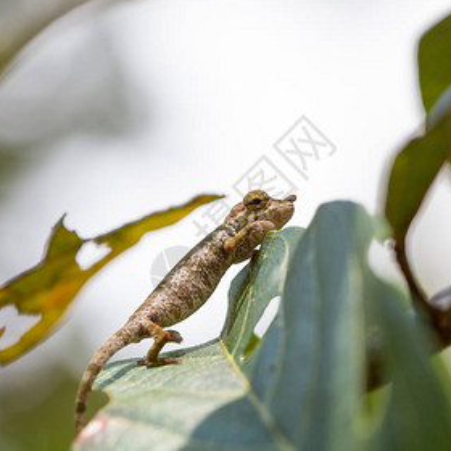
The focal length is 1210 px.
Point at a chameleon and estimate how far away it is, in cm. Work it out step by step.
Location: (190, 284)
Edges: (74, 419), (287, 197)
Size in the image = √((287 - 74)² + (419 - 197)²) = 308 px
Real size ≈ 6.2 cm
Depth = focal length × real size / size in the image = 1210 × 6.2 / 308 = 24.4 cm
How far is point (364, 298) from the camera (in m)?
0.147
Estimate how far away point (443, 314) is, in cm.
15.9
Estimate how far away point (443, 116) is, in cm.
16.5
